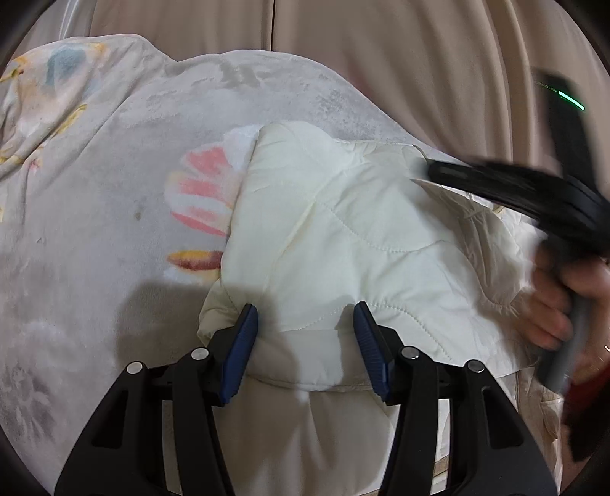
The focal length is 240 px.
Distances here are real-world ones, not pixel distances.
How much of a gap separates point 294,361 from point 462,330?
12.4cm

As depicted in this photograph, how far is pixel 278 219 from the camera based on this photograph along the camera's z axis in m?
0.145

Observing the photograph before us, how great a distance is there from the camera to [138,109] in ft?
0.601

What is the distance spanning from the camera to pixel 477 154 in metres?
0.333

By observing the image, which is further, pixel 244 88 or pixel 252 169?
pixel 244 88

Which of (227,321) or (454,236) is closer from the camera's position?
(227,321)

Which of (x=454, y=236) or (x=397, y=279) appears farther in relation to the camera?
(x=454, y=236)

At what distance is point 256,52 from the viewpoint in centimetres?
24.9

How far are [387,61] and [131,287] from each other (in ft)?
1.335

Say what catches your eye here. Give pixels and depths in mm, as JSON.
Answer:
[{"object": "puffy white jacket", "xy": [343, 237], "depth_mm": 150}]

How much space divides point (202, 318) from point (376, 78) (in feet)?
1.274

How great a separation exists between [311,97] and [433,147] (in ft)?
0.828

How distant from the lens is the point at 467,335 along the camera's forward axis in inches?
5.30

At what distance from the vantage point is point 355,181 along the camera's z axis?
0.599 feet

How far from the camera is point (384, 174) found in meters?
0.195

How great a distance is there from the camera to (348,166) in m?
0.192

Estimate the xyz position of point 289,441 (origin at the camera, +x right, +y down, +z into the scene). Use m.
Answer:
(-0.007, 0.093, 0.086)

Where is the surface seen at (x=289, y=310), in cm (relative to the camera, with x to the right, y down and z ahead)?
(-0.7, 3.2, 11.9)
